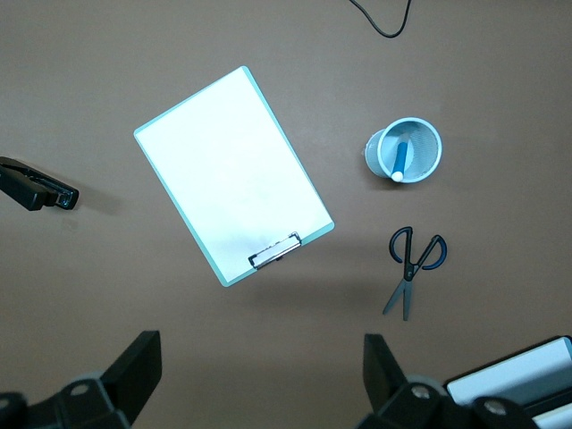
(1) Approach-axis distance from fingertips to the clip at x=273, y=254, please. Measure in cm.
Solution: about 42.2 centimeters
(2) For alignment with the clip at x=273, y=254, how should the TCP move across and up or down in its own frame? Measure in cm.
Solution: left by 1.1 centimeters, down by 5.4 centimeters
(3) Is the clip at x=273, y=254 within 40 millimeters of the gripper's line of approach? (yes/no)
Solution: no
